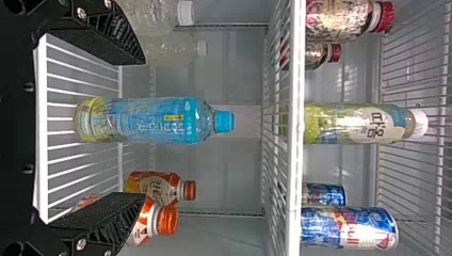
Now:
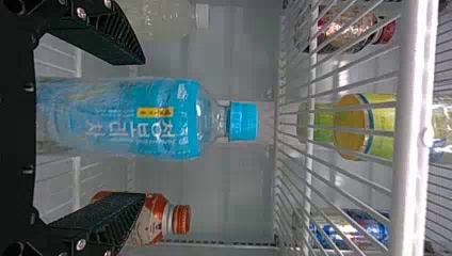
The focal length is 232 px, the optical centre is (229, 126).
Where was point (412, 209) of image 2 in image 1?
[294, 161]
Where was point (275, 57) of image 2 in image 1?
[261, 70]
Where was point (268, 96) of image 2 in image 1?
[256, 101]
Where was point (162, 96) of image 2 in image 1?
[177, 108]
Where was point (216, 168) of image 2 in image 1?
[217, 157]
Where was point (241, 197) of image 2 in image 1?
[237, 180]
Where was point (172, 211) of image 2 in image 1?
[183, 184]
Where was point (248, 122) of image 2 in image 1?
[225, 122]
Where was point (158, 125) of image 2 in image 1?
[175, 124]
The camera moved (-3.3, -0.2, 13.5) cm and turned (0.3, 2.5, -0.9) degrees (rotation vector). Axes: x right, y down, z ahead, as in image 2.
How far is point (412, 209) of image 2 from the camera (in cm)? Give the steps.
Match in image 1: (294, 161)
Lens distortion: small
Without the rotation = (294, 161) rotated by (-0.3, -2.5, 0.9) degrees = (283, 163)
Shift in x = 283 - 412 = -129 px
Pixels from centre = 283 - 229 = 54 px
Depth = (focal length * move right - pixels from centre * move ahead) / shift = (232 * (-3.3) - 54 * 13.5) / (-129) = (-765.6 - 729) / (-129) = -1494.6 / (-129) = 11.6 cm
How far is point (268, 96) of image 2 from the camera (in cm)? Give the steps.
Match in image 1: (256, 101)
Lens distortion: small
Without the rotation = (256, 101) rotated by (-0.3, -2.5, 0.9) degrees = (246, 103)
Shift in x = 246 - 268 = -22 px
Pixels from centre = 246 - 229 = 17 px
Depth = (focal length * move right - pixels from centre * move ahead) / shift = (232 * (-3.3) - 17 * 13.5) / (-22) = (-765.6 - 229.5) / (-22) = -995.1 / (-22) = 45.2 cm
